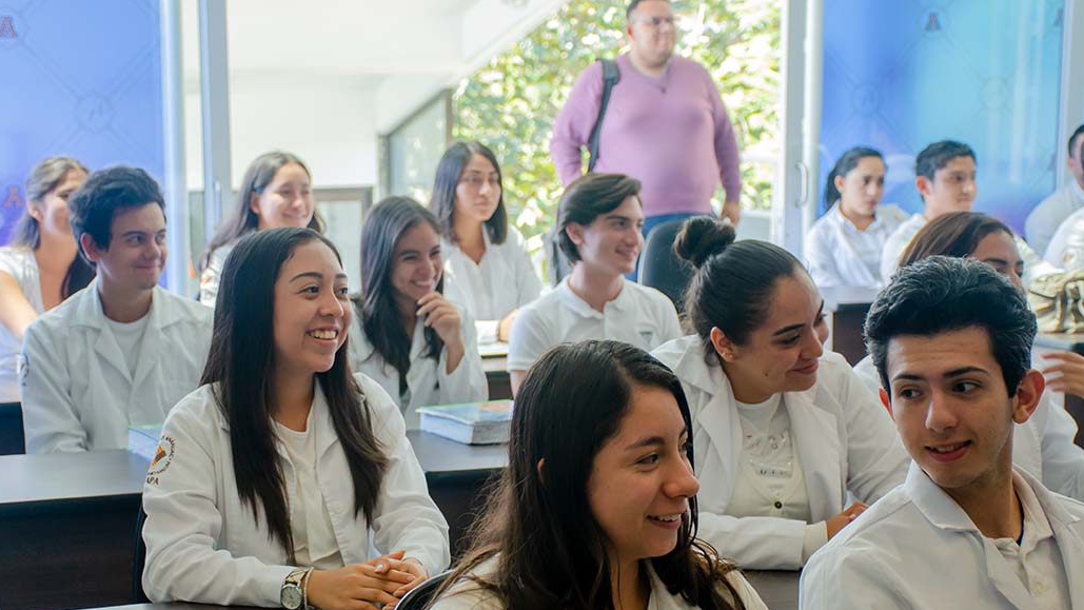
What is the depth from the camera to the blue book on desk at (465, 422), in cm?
320.5
